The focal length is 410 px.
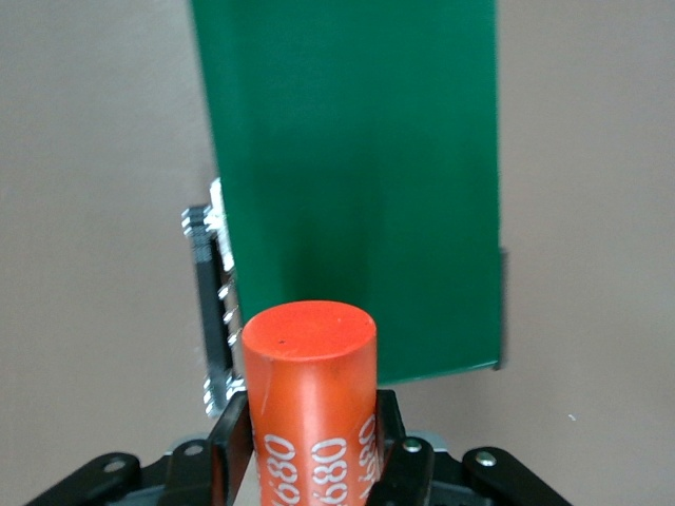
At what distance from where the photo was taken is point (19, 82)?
0.801 ft

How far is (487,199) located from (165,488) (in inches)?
7.74

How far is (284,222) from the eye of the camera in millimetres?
215

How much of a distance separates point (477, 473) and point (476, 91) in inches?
7.06

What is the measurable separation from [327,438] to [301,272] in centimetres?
10.9

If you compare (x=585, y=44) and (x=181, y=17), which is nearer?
(x=181, y=17)

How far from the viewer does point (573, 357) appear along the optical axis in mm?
336

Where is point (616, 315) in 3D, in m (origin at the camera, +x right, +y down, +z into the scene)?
(0.226, 0.048, 0.332)

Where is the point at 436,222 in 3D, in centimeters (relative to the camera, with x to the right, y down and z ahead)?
(5.2, -1.9, 22.4)

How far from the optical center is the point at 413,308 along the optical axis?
23.5 cm

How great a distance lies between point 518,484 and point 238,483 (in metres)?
0.089

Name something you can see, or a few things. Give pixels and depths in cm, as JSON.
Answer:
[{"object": "orange cylinder", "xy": [311, 380], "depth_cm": 12.1}, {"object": "long dark-green conveyor belt", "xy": [348, 158], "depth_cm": 21.1}]

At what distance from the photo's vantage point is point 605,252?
0.317 m

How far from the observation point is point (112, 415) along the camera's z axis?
0.979ft

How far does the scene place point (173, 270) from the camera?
0.280 m

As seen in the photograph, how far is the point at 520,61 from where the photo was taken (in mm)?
277

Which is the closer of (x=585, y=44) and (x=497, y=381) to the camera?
(x=585, y=44)

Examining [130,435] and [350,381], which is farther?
[130,435]
